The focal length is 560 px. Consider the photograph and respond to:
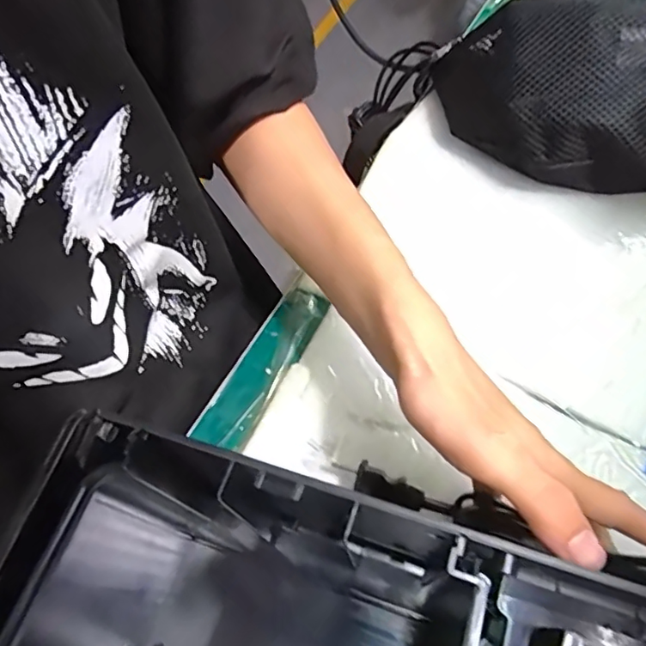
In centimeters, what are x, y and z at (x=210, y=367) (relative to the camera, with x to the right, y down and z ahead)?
(-7.8, 3.2, 39.3)

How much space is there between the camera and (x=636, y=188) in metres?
0.396

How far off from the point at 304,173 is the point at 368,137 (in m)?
0.235

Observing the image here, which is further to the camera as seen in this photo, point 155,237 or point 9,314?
point 155,237

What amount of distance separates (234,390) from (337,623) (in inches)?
6.26

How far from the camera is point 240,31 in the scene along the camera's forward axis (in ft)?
0.975

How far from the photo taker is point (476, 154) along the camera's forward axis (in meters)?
0.436

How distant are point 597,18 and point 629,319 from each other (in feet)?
0.666

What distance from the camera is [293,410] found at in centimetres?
36.0

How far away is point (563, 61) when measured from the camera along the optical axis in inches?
15.24

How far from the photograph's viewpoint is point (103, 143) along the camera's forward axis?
0.247 meters

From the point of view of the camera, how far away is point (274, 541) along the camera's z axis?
305 mm

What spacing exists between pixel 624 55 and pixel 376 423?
29.9 centimetres

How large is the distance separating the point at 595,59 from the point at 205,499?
0.373m

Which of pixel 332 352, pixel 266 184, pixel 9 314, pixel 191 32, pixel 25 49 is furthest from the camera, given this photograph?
pixel 332 352

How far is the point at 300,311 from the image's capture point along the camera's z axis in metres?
0.392

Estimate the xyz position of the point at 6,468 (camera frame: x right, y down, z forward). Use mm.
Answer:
(-178, 83, 315)

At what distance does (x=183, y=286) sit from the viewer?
35.6 cm

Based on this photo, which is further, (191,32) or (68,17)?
(191,32)

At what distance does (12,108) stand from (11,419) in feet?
0.533

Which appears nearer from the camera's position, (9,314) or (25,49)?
(25,49)

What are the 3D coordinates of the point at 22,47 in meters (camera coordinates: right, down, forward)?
(-0.104, -0.095, 0.205)

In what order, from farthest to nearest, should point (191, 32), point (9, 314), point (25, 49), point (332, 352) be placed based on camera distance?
1. point (332, 352)
2. point (191, 32)
3. point (9, 314)
4. point (25, 49)
